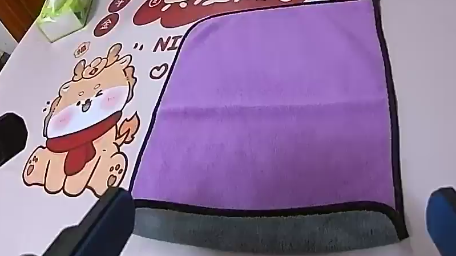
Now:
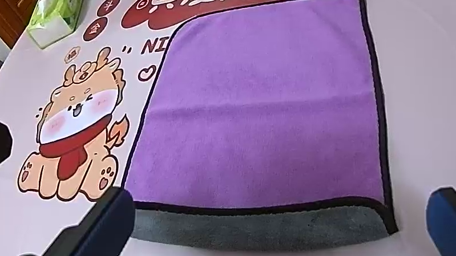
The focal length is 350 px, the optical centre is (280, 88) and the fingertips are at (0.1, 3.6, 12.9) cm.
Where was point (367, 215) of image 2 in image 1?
[378, 220]
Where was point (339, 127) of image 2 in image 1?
[351, 132]
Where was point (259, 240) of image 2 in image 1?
[268, 242]
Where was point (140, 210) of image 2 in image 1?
[149, 208]
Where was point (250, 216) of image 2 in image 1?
[260, 218]
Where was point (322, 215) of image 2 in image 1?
[333, 219]
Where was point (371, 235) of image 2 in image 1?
[381, 240]
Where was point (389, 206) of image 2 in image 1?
[400, 212]
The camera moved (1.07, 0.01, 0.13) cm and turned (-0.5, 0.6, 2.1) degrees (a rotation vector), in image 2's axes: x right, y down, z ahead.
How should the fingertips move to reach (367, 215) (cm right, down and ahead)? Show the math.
Match in image 1: (378, 220)
Lens distortion: too large to triangulate
Depth ~ 28.2 cm
Right of the camera ~ 7.5 cm
Down from the camera ~ 11.0 cm
Offset = (right, down, depth) - fingertips = (7.5, 11.0, 28.2) - (0.1, 3.6, 12.9) = (7.4, 7.4, 15.3) cm
Would the fingertips close on that exact spot? no
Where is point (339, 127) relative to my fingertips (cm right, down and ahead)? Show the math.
Match in image 1: (351, 132)
Lens distortion: small
With the camera's turn undone = (351, 132) rotated by (0.5, -0.6, -2.1) degrees = (349, 126)
Parallax in x = 349 - 339 = 10 px
Pixels from centre = 349 - 280 = 69 px
Depth = (focal length * move right - pixels from centre * move ahead) / parallax = (350 * 1.07 - 69 * 0.13) / 10 = (374.5 - 8.97) / 10 = 365.53 / 10 = 36.6 cm
Right of the camera ~ 6.3 cm
Down from the camera ~ 4.2 cm
Offset = (right, down, depth) - fingertips = (6.3, 4.2, 36.6) - (0.1, 3.6, 12.9) = (6.2, 0.6, 23.7) cm
Would the fingertips close on that exact spot? no
